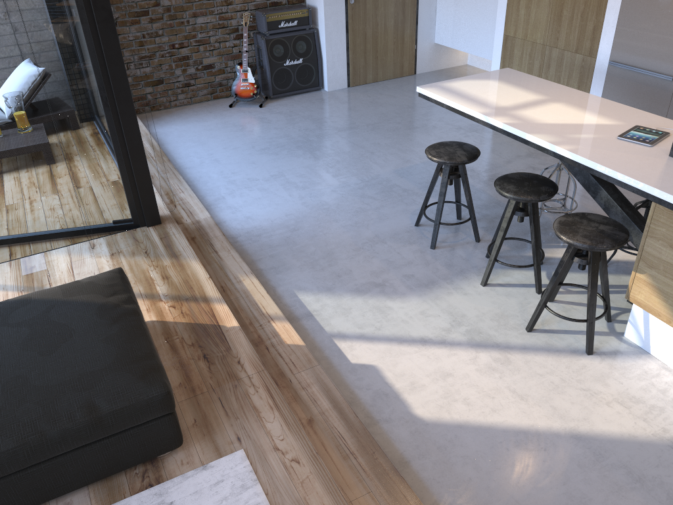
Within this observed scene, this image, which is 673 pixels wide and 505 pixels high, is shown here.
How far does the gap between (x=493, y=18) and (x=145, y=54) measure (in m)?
3.82

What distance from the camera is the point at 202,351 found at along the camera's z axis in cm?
288

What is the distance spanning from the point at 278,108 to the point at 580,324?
4412mm

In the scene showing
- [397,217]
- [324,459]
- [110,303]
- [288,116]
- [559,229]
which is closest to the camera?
[324,459]

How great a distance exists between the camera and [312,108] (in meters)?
6.55

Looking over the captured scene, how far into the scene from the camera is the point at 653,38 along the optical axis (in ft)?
14.0

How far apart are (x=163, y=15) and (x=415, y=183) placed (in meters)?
3.49

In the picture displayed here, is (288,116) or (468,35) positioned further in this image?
(468,35)

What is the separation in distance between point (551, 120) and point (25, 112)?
311 cm

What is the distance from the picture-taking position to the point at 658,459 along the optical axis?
2.49 meters

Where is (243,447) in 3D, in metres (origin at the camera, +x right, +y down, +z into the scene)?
(-0.38, 0.76, 2.38)

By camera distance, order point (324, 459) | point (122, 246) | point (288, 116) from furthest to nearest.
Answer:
point (288, 116), point (122, 246), point (324, 459)

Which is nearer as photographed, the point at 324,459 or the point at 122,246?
the point at 324,459

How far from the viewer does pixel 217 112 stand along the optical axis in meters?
6.57

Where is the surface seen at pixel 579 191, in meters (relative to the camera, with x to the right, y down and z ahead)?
(1.91, -0.55, 4.59)

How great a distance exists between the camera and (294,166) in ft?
17.1

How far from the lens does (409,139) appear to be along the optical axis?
18.5ft

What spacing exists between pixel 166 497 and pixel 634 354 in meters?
2.38

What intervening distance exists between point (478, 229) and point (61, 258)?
2.80 m

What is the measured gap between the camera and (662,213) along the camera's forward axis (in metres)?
2.64

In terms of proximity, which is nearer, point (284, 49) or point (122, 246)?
point (122, 246)

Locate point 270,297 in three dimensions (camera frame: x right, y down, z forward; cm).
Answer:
(-39, 21, 341)

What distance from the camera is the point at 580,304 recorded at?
3403mm
